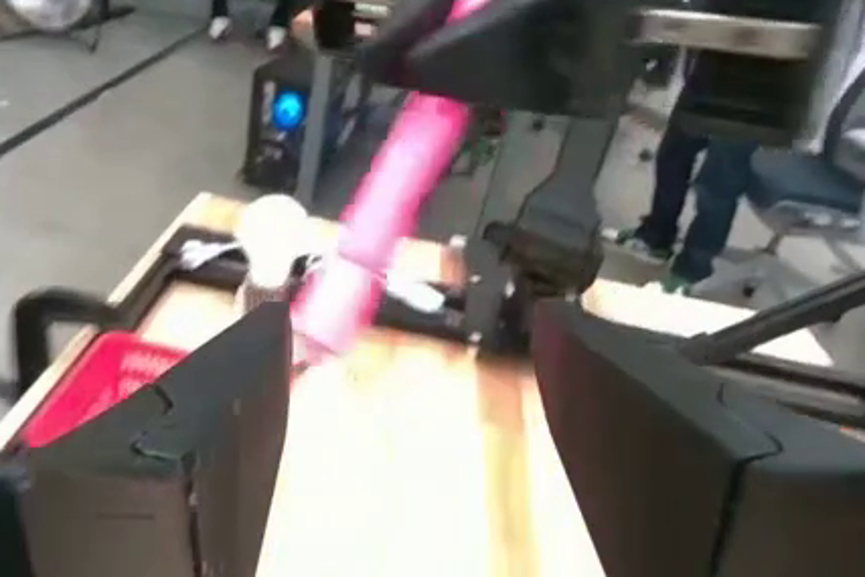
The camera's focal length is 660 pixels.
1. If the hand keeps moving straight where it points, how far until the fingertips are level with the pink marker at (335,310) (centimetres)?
about 5.9 centimetres
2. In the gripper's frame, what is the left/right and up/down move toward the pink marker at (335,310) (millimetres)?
left: 17 millimetres and down: 27 millimetres
